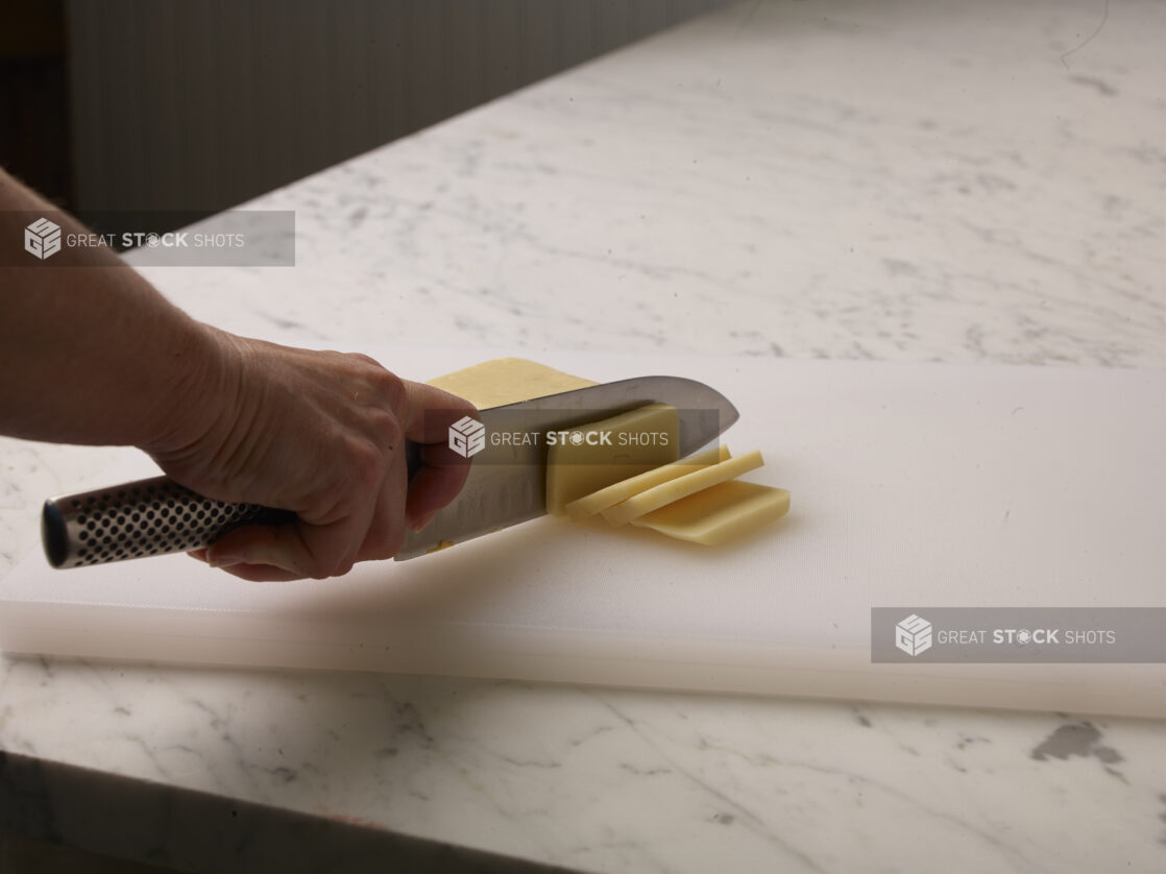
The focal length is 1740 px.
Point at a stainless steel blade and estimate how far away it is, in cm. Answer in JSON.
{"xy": [526, 465], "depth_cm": 76.8}
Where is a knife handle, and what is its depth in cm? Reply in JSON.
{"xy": [149, 522], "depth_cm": 64.0}
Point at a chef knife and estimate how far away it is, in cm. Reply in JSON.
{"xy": [461, 522], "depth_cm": 75.5}
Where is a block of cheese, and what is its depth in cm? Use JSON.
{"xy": [507, 383], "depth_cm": 83.0}
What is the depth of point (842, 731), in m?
0.673
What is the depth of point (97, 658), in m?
0.715
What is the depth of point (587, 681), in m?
0.702
